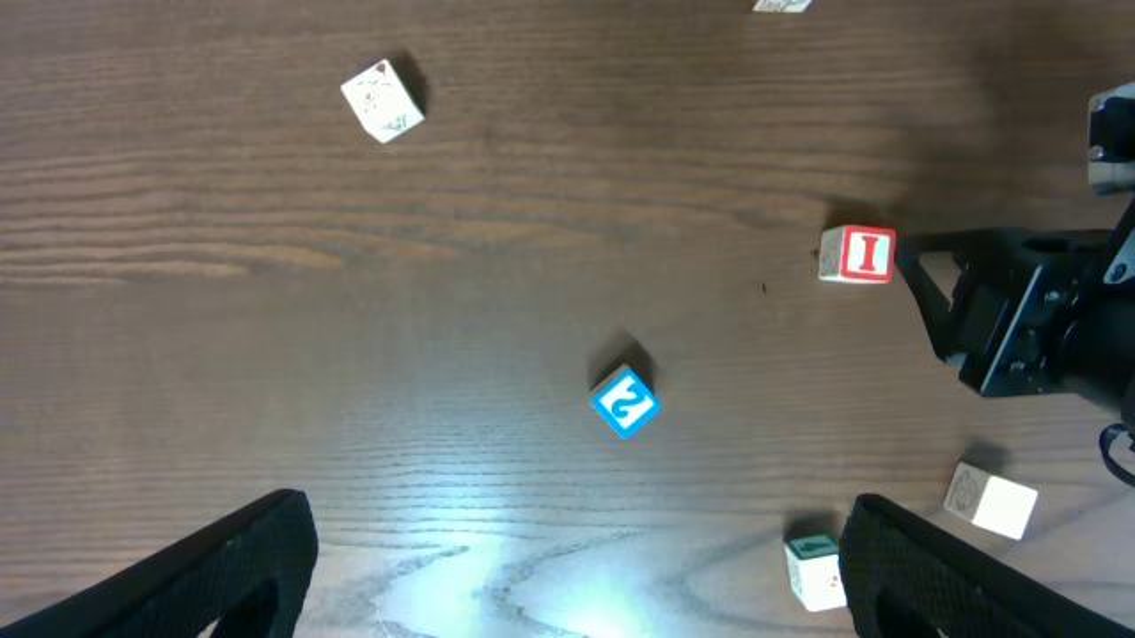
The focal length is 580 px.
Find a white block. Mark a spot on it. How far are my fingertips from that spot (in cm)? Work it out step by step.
Where the fingertips would meet: at (566, 523), depth ≈ 9.5 cm
White block: at (380, 100), depth ≈ 31.9 cm
Forward = object depth - fingertip depth = 31.9 - 9.5 = 22.4 cm
Right of the fingertips ≈ -10.6 cm
Down from the fingertips ≈ -15.6 cm
Distance = √(forward² + right² + down²) = √(22.4² + (-10.6)² + (-15.6)²) = 29.3 cm
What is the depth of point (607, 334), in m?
0.354
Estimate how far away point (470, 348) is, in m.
0.354
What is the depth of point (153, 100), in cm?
34.8
